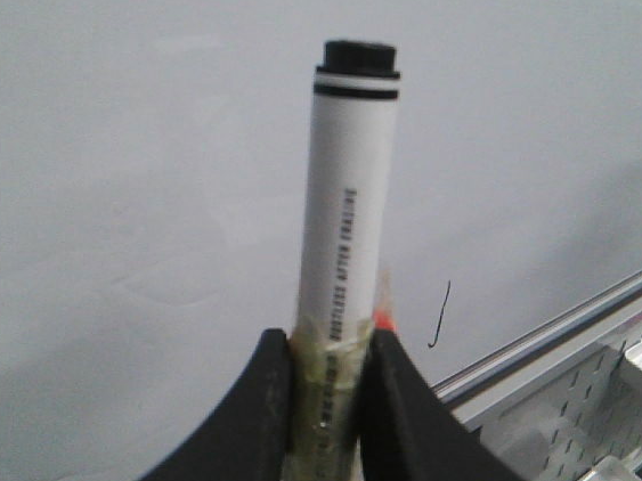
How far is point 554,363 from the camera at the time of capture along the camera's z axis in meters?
0.483

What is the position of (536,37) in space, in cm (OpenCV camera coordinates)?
(10.9, -10.2, 27.8)

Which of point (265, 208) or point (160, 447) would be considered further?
point (160, 447)

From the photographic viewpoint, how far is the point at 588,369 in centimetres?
56.5

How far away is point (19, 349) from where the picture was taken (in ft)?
0.669

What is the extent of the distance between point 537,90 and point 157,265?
21.6 centimetres

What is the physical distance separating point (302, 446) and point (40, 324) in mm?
135

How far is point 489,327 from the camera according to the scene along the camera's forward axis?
1.290 ft

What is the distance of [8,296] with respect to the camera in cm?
19.2

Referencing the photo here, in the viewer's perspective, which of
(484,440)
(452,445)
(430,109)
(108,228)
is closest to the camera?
(452,445)

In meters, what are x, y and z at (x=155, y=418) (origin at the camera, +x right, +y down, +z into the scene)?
(-0.073, 0.079, 0.257)

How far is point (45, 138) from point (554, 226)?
316 millimetres

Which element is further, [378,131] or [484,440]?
[484,440]

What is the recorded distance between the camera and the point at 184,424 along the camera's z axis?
27.0 centimetres

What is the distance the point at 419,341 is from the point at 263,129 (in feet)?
0.621

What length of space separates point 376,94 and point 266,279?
0.574ft

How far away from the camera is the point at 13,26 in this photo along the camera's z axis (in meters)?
0.157

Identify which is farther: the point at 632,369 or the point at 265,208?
the point at 632,369

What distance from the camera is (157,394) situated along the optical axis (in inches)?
9.90

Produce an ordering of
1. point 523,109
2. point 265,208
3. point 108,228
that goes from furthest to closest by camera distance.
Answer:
point 523,109 → point 265,208 → point 108,228

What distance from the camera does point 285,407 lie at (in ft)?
0.301

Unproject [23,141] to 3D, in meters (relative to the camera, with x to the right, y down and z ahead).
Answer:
(-0.090, -0.030, 0.172)

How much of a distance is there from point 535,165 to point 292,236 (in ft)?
0.547
